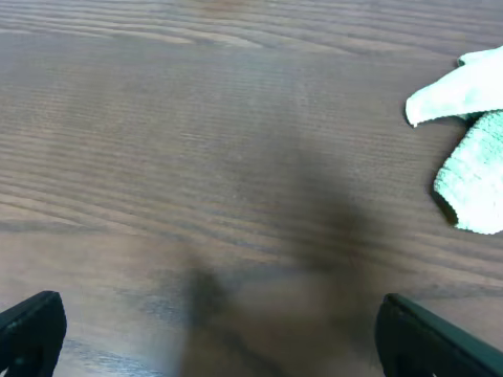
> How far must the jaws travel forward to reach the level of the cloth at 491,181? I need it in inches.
~4.3 in.
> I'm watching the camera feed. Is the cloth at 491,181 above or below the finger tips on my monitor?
Above.
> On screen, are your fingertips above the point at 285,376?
Yes.
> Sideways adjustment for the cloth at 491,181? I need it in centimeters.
Right 16.3 cm.
